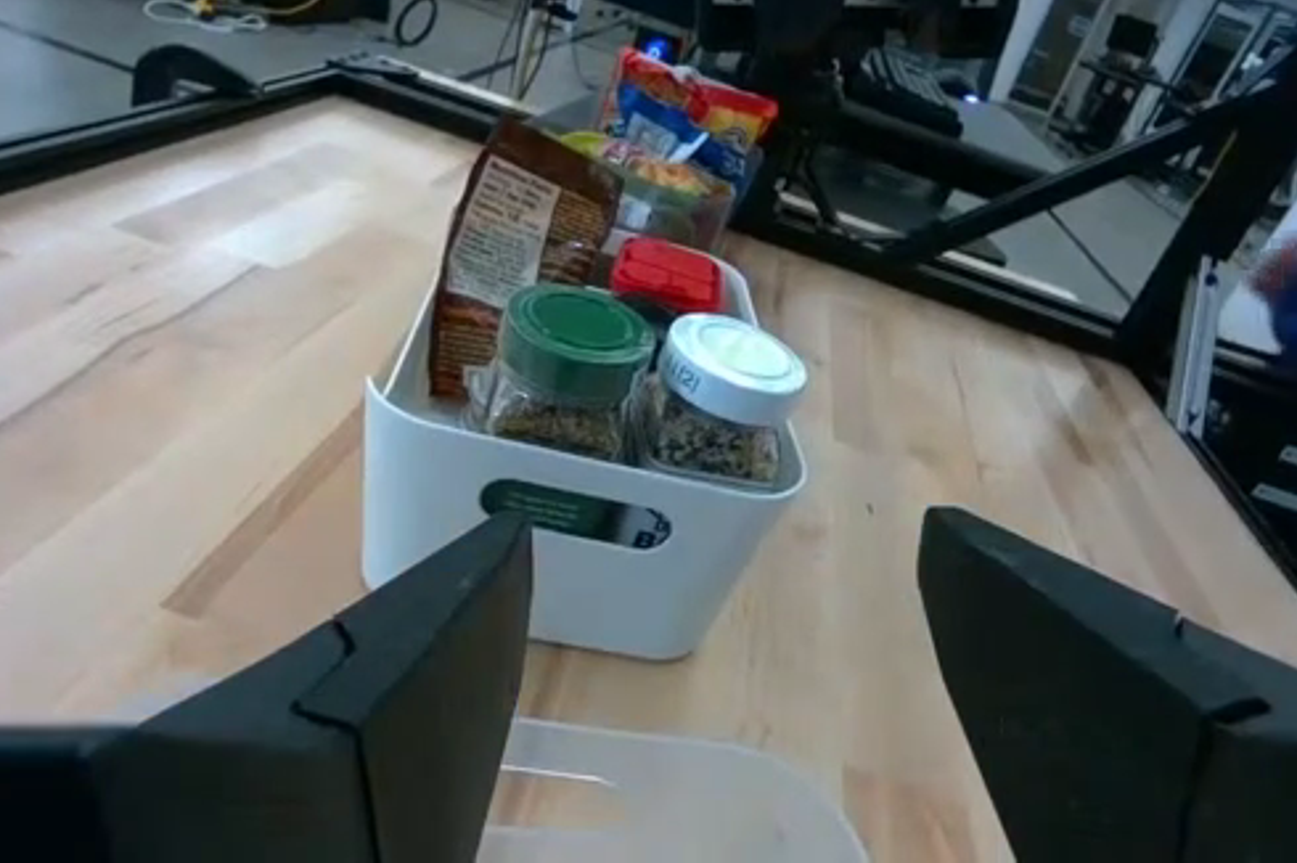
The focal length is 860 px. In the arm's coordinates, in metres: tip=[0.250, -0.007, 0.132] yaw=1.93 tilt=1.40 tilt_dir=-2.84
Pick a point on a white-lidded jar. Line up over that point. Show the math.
White-lidded jar: pixel (718, 398)
Where the gripper would land: below the image
Error right in the image ≈ 0.023 m
Error up in the image ≈ 0.127 m
Image right, in the arm's axes = (cos(yaw), sin(yaw)) = (cos(1.93), sin(1.93)) = (-0.352, 0.936)
Image up, in the arm's axes = (-sin(yaw), cos(yaw)) = (-0.936, -0.352)
Move = error right × image right + error up × image up = 0.023 × (-0.352, 0.936) + 0.127 × (-0.936, -0.352) = (-0.127, -0.023) m
Target = tip + move = (0.250, -0.007) + (-0.127, -0.023) = (0.123, -0.030) m
Distance to move = √((-0.127)² + (-0.023)²) = 0.129 m
Lined up to begin with (within 0.02 m)? 0.129 ≥ 0.02, so no
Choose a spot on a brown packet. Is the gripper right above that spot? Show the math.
Brown packet: pixel (536, 205)
Where the gripper would land: below the image
Error right in the image ≈ -0.047 m
Error up in the image ≈ 0.282 m
Image right, in the arm's axes = (cos(yaw), sin(yaw)) = (cos(1.93), sin(1.93)) = (-0.352, 0.936)
Image up, in the arm's axes = (-sin(yaw), cos(yaw)) = (-0.936, -0.352)
Move = error right × image right + error up × image up = -0.047 × (-0.352, 0.936) + 0.282 × (-0.936, -0.352) = (-0.247, -0.143) m
Target = tip + move = (0.250, -0.007) + (-0.247, -0.143) = (0.003, -0.150) m
Distance to move = √((-0.247)² + (-0.143)²) = 0.285 m
Lined up (within 0.02 m)? 0.285 ≥ 0.02, so no
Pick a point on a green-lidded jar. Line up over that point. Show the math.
Green-lidded jar: pixel (573, 358)
Where the gripper would land: below the image
Error right in the image ≈ -0.020 m
Error up in the image ≈ 0.117 m
Image right, in the arm's axes = (cos(yaw), sin(yaw)) = (cos(1.93), sin(1.93)) = (-0.352, 0.936)
Image up, in the arm's axes = (-sin(yaw), cos(yaw)) = (-0.936, -0.352)
Move = error right × image right + error up × image up = -0.020 × (-0.352, 0.936) + 0.117 × (-0.936, -0.352) = (-0.102, -0.060) m
Target = tip + move = (0.250, -0.007) + (-0.102, -0.060) = (0.148, -0.067) m
Distance to move = √((-0.102)² + (-0.060)²) = 0.118 m
Lined up to begin with (within 0.02 m)? 0.118 ≥ 0.02, so no
